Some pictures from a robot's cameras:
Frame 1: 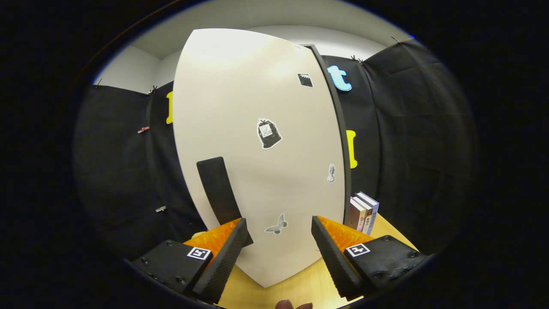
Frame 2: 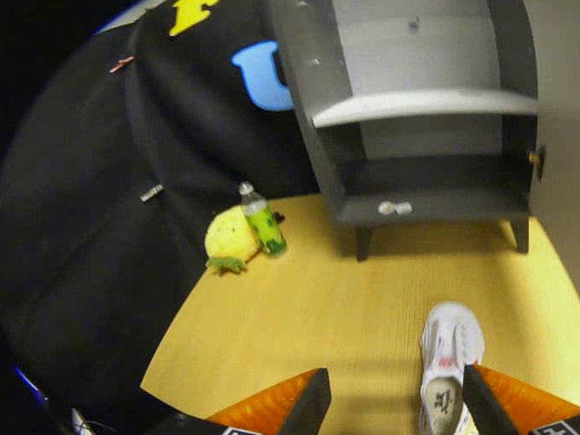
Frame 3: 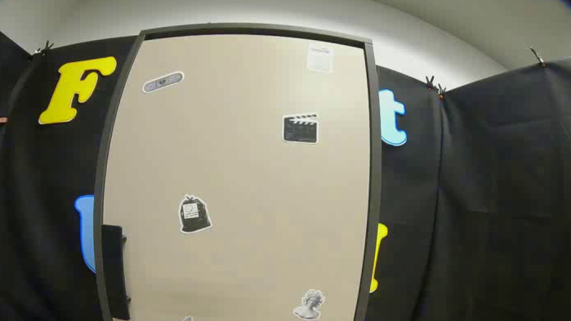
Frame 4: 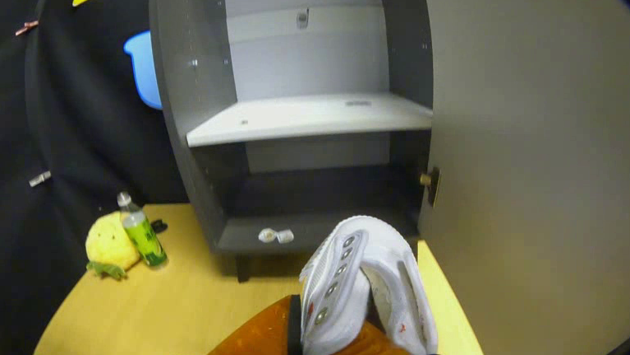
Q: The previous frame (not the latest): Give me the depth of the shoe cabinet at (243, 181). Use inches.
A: 13 inches.
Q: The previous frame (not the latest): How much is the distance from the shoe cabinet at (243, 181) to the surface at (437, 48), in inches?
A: 60 inches.
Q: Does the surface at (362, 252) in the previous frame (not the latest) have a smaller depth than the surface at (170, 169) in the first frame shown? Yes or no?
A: Yes.
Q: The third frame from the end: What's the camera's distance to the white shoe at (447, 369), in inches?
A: 9 inches.
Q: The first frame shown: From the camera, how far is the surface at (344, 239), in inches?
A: 4 inches.
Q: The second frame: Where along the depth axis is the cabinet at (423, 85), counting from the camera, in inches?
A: 20 inches.
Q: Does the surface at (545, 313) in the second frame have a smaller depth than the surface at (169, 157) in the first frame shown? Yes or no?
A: Yes.
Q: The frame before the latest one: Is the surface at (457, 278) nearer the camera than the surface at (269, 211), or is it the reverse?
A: The surface at (269, 211).
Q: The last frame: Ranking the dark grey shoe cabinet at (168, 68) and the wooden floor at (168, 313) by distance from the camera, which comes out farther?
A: The wooden floor.
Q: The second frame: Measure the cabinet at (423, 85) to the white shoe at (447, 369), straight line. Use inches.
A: 25 inches.
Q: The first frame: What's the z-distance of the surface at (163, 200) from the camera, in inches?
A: 29 inches.
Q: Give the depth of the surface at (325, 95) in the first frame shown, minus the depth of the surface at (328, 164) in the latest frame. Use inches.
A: -15 inches.
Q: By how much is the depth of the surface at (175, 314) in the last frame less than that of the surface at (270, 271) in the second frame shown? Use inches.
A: 10 inches.
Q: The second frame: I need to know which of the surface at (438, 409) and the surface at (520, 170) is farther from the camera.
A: The surface at (520, 170).
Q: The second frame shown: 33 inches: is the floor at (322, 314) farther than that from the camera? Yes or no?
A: No.
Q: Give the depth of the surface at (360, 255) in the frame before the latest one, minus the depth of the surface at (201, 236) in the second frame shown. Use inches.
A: -29 inches.
